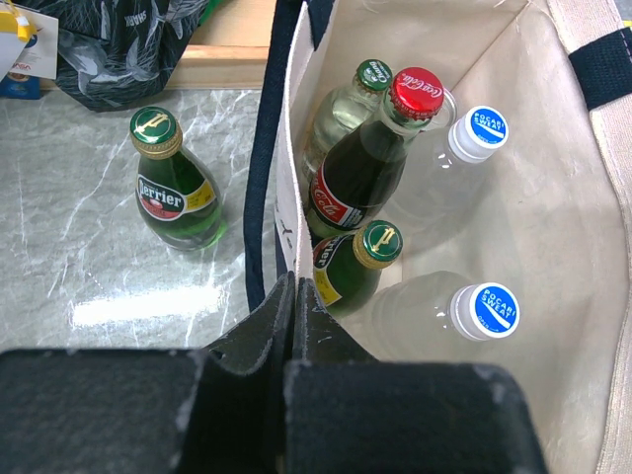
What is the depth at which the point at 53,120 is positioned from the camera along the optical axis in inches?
15.65

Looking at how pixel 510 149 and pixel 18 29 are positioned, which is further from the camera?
pixel 18 29

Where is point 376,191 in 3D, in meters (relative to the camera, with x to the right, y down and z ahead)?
(0.042, -0.033, 0.262)

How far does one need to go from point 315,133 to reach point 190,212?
0.124m

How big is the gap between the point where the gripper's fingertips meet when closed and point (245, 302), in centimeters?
24.7

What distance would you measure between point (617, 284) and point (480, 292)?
0.069m

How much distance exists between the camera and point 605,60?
8.39 inches

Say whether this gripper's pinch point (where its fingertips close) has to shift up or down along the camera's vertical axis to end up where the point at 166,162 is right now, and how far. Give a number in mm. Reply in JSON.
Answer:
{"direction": "up", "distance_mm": 67}

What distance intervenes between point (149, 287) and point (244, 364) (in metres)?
0.336

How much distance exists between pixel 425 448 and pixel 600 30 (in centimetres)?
27.7

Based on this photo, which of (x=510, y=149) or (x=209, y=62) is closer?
(x=510, y=149)

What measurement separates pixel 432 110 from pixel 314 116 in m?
0.157

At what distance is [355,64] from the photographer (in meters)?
0.316

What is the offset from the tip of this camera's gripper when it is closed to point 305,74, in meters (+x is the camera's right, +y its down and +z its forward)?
(0.001, -0.106, 0.057)

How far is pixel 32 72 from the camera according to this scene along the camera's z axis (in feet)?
1.174

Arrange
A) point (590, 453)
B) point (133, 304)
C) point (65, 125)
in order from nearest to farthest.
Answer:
point (590, 453)
point (133, 304)
point (65, 125)

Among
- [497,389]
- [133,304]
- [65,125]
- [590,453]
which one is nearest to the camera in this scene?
[497,389]

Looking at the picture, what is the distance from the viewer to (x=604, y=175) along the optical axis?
0.217m

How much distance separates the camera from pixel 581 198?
0.229 m

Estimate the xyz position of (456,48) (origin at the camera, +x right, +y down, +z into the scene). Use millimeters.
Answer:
(112, -151, 303)

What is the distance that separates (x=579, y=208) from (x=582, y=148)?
1.43 inches

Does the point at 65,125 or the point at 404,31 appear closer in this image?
the point at 404,31

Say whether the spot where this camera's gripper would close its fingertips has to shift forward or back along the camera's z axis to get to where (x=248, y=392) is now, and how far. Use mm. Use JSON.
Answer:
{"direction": "back", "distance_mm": 103}

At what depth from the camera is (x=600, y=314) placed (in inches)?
7.89

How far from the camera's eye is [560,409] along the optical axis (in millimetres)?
204

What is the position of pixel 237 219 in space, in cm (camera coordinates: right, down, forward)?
(-8.1, -2.1, 40.5)

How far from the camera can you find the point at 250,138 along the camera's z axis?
43.3cm
